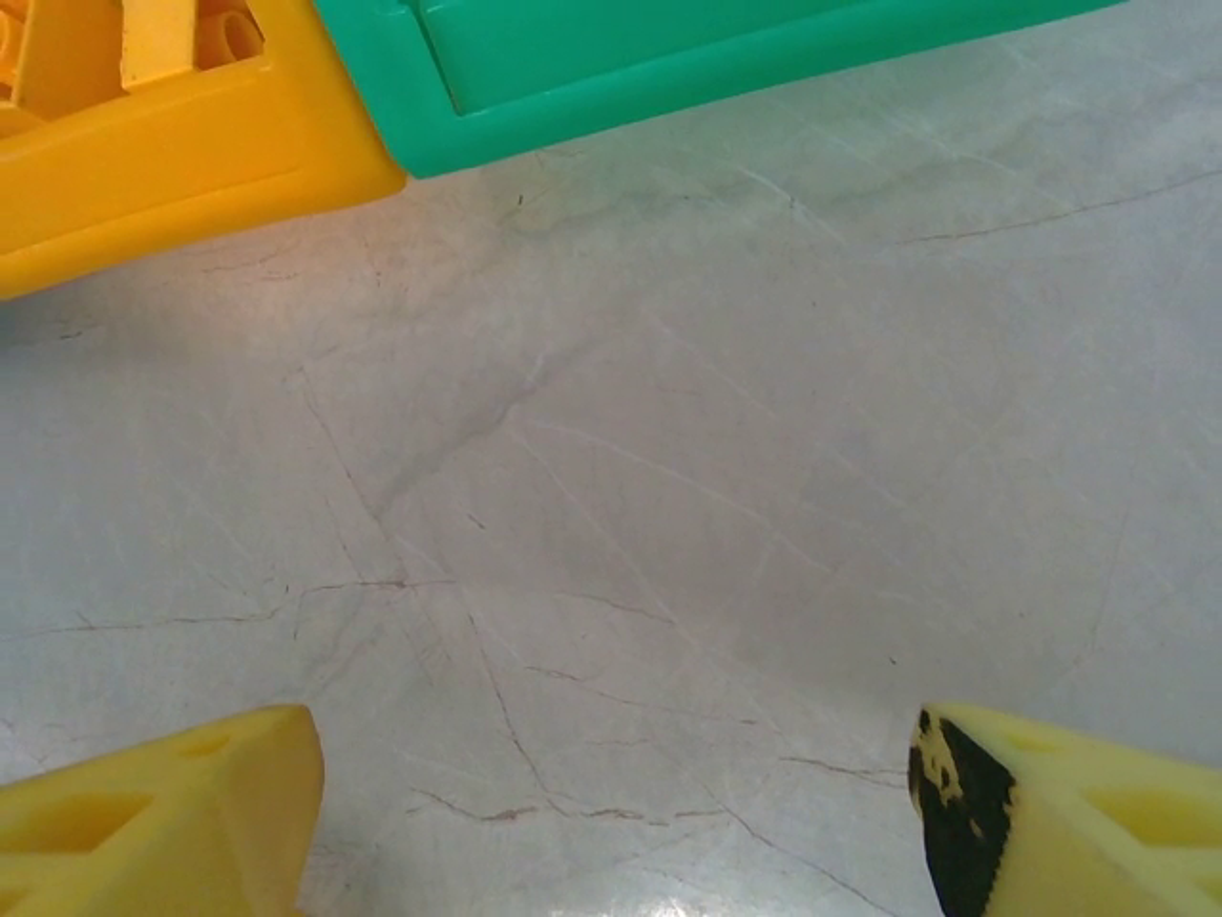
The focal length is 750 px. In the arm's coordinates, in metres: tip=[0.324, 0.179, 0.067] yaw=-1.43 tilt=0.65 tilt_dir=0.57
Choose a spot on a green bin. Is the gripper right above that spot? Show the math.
Green bin: at (632, 67)
Going straight down, the gripper lands at: (698, 674)
Offset right in the picture ~ 0.000 m
Offset up in the picture ~ 0.100 m
Picture right, in the arm's axes = (cos(yaw), sin(yaw)) = (cos(-1.43), sin(-1.43)) = (0.140, -0.990)
Picture up, in the arm's axes = (-sin(yaw), cos(yaw)) = (0.990, 0.140)
Move = offset right * picture right + offset up * picture up = 0.000 * (0.140, -0.990) + 0.100 * (0.990, 0.140) = (0.099, 0.014) m
New position = tip + move = (0.324, 0.179) + (0.099, 0.014) = (0.423, 0.193) m
Distance to move = sqrt(0.099**2 + 0.014**2) = 0.100 m
Lined up (within 0.02 m)? 0.100 >= 0.02, so no
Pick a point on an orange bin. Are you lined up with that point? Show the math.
Orange bin: at (172, 165)
Going straight down, the gripper lands at: (698, 674)
Offset right in the picture ~ -0.091 m
Offset up in the picture ~ 0.098 m
Picture right, in the arm's axes = (cos(yaw), sin(yaw)) = (cos(-1.43), sin(-1.43)) = (0.140, -0.990)
Picture up, in the arm's axes = (-sin(yaw), cos(yaw)) = (0.990, 0.140)
Move = offset right * picture right + offset up * picture up = -0.091 * (0.140, -0.990) + 0.098 * (0.990, 0.140) = (0.084, 0.104) m
New position = tip + move = (0.324, 0.179) + (0.084, 0.104) = (0.408, 0.283) m
Distance to move = sqrt(0.084**2 + 0.104**2) = 0.134 m
Lined up (within 0.02 m)? 0.134 >= 0.02, so no
